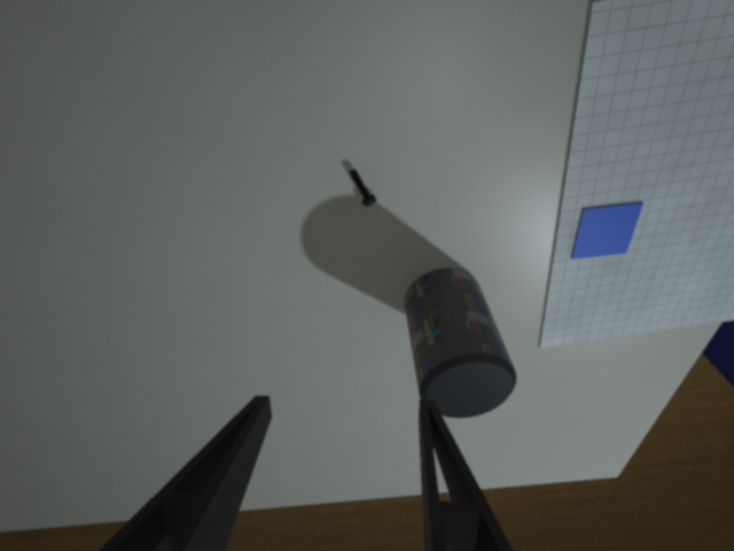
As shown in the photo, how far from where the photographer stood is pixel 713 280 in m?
0.375

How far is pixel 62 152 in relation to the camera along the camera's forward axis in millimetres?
290

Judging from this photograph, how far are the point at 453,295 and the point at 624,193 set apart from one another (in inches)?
6.46

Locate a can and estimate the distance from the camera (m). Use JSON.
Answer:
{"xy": [457, 344], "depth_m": 0.282}

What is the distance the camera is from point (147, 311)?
37.9 cm

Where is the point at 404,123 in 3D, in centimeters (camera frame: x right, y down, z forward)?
(2.8, -10.8, 28.2)

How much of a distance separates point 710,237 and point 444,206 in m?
0.251

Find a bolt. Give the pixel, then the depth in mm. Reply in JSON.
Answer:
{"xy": [362, 189], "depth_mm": 303}

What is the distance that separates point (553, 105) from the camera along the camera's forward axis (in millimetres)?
276

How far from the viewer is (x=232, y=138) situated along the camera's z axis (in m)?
0.286

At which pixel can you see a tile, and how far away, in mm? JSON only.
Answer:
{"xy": [606, 230], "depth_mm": 334}

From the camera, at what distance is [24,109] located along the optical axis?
273 millimetres

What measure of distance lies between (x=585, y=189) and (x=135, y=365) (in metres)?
0.454

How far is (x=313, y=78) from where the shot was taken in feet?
0.866

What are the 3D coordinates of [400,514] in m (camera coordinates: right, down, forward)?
(0.230, 1.539, 2.558)

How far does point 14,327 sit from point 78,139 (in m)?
0.212

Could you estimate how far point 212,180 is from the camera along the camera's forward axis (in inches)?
12.00
